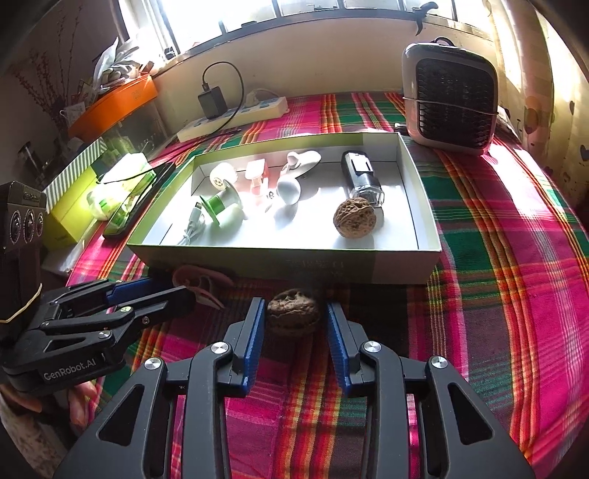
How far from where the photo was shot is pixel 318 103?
39.9 centimetres

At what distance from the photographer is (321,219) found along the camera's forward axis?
0.595 ft

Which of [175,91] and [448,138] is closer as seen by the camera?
[448,138]

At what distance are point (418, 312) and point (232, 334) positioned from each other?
10.6 centimetres

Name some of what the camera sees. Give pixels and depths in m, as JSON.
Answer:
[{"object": "shallow open box", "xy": [405, 258], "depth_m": 0.109}, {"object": "power strip", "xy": [251, 115], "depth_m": 0.379}, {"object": "brown walnut", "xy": [293, 313], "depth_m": 0.110}, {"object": "small heater", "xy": [451, 100], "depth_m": 0.158}]

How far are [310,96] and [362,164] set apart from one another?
1.253 ft

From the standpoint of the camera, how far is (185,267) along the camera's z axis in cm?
16.0

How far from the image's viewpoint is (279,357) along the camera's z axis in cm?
12.2

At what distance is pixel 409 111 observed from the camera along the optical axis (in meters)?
0.203

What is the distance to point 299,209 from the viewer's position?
194mm

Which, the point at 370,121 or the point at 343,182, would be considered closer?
the point at 343,182

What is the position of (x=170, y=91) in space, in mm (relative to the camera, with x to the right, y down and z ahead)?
(-340, -431, 449)

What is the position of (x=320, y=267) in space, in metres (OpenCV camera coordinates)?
(0.016, 0.012, 0.130)

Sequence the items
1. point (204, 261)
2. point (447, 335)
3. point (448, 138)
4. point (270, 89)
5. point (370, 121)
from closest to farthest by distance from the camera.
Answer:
point (447, 335), point (204, 261), point (448, 138), point (370, 121), point (270, 89)

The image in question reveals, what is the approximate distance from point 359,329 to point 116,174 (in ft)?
1.437

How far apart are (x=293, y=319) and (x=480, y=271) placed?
135 millimetres

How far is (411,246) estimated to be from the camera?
14.6 cm

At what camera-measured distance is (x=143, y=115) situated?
0.424m
